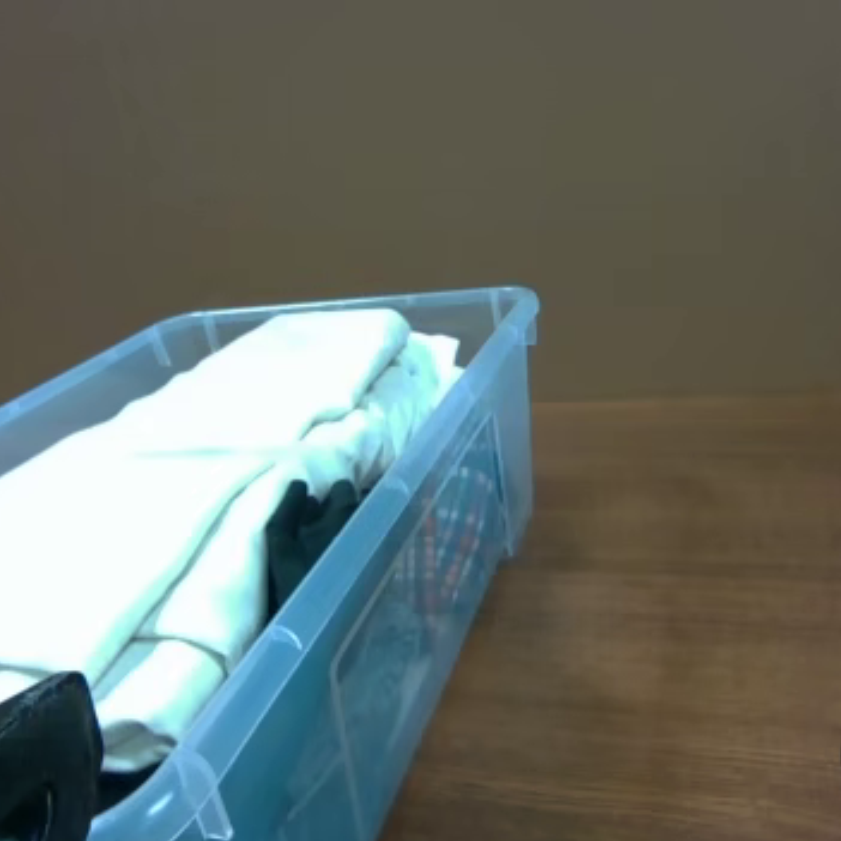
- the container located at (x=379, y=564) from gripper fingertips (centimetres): 16.4
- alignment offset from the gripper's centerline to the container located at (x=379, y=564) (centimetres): left by 3.7, down by 7.5
